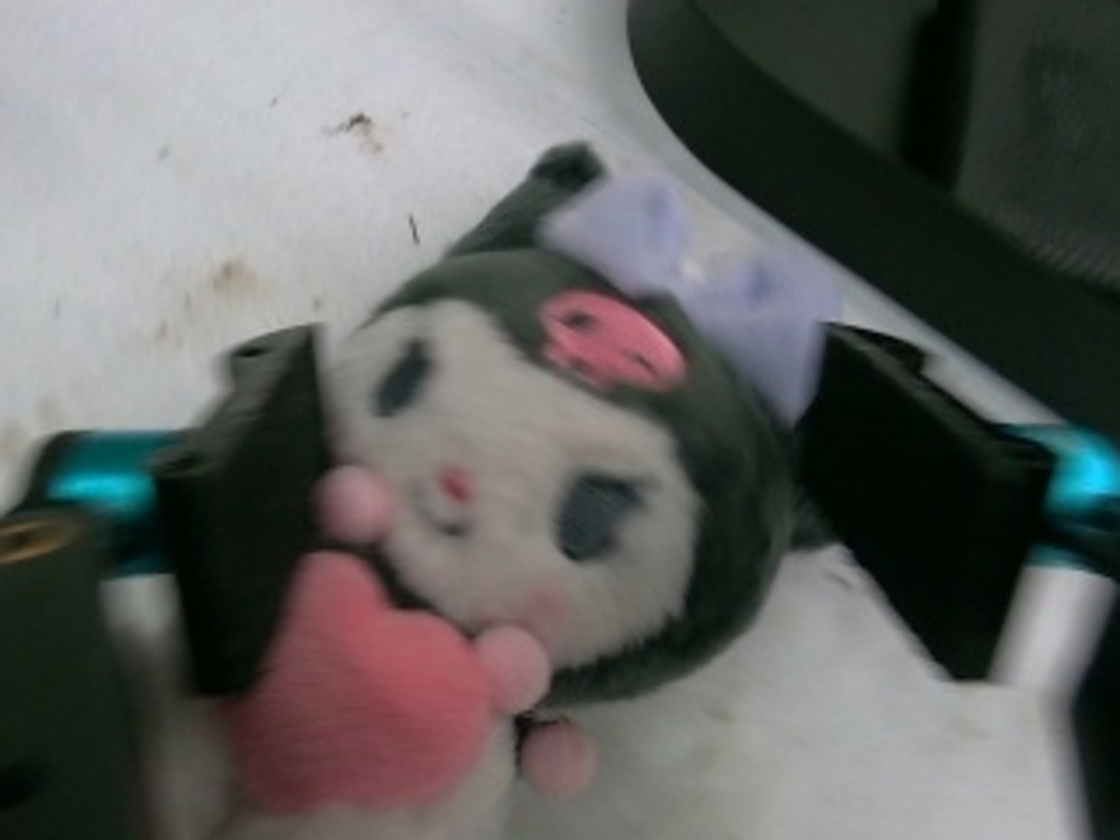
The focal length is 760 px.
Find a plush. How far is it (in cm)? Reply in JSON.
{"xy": [572, 383], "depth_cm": 8.2}
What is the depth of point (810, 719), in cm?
12.5
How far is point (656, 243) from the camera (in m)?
0.092
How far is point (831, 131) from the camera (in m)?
0.150
